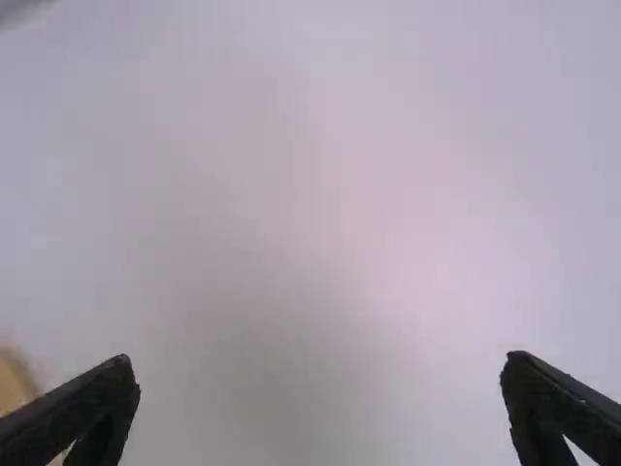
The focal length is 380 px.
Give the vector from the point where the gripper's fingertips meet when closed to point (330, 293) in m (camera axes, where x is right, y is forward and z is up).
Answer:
(0.006, 0.130, 0.001)

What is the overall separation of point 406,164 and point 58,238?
22.4 centimetres

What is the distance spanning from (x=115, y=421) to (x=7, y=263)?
0.21 meters

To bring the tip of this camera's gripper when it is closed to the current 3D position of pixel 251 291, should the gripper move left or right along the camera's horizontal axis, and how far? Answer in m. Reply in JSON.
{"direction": "left", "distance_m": 0.041}

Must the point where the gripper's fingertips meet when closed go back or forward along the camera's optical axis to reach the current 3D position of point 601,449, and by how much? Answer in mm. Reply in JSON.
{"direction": "back", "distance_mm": 32}

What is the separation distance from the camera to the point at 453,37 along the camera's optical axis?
0.25 metres

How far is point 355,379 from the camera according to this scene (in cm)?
21.6

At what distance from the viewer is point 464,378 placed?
0.702 feet

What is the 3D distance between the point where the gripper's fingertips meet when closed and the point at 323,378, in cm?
13.1

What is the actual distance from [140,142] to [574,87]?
282mm

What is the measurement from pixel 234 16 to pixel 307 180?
0.13 m

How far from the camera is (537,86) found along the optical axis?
240 millimetres

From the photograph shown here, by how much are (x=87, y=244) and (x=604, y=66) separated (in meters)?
0.35

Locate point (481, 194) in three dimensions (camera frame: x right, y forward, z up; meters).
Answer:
(0.099, 0.231, 0.026)

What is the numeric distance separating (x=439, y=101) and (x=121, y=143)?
0.21 m

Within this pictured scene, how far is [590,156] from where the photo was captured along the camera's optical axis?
232mm

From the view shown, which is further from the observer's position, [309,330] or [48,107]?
[48,107]

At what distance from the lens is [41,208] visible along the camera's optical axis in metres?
0.24

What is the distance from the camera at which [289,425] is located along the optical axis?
21.4cm

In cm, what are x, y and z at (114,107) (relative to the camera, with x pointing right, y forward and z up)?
(-13.7, 25.2, 8.7)

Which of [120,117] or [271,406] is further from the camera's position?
[120,117]

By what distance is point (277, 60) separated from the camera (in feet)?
0.83

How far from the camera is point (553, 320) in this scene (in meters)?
0.22

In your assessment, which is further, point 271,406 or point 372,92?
point 372,92

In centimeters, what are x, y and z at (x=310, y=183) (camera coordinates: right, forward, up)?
(-0.6, 23.6, 3.3)
